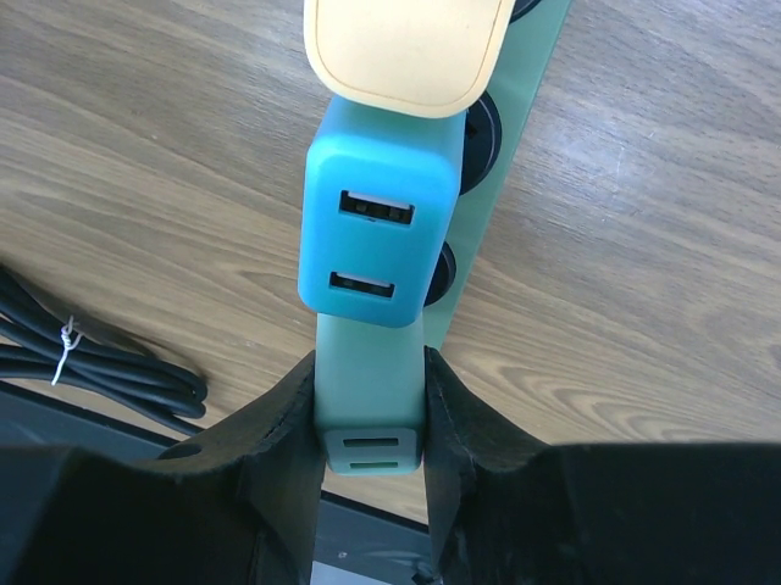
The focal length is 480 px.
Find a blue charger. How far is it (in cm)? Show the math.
Pixel: (383, 170)
Opposite edges: (304, 204), (448, 222)
Size in pixels = sqrt((448 - 304)^2 + (222 - 204)^2) = 145 px
Physical size: about 2.4 cm
Distance = focal length * physical size / size in pixels = 480 * 2.4 / 145 = 7.9 cm
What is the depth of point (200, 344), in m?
0.253
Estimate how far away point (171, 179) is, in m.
0.183
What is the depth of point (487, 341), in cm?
21.4
